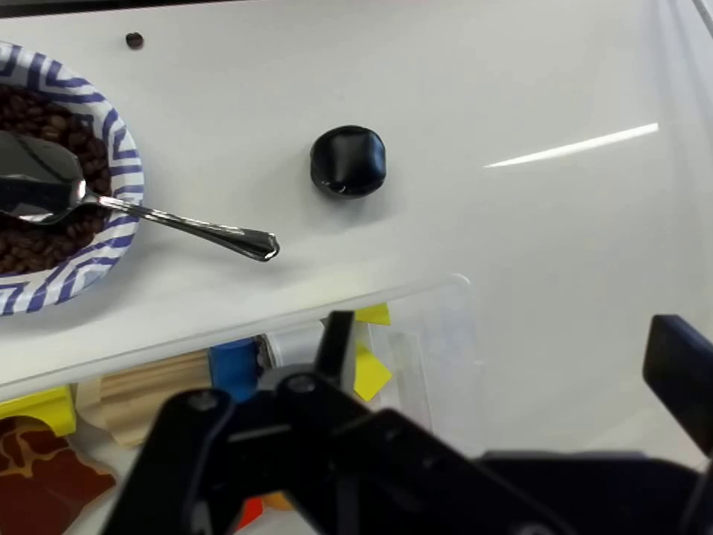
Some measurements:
nearer of point (x=396, y=145) and point (x=64, y=490)	point (x=64, y=490)
farther from lens, point (x=699, y=411) or point (x=170, y=325)	point (x=170, y=325)
direct distance point (x=15, y=374)–point (x=699, y=411) (millimetres)	375
point (x=4, y=100) camera range (millimetres)	324
range point (x=64, y=490) to point (x=4, y=100) (millimetres)	233
estimated depth of point (x=15, y=374) (millimetres)	357
depth reading for point (x=234, y=203) (millimetres)	400
point (x=170, y=325) to point (x=396, y=145) straight line (millimetres)	225
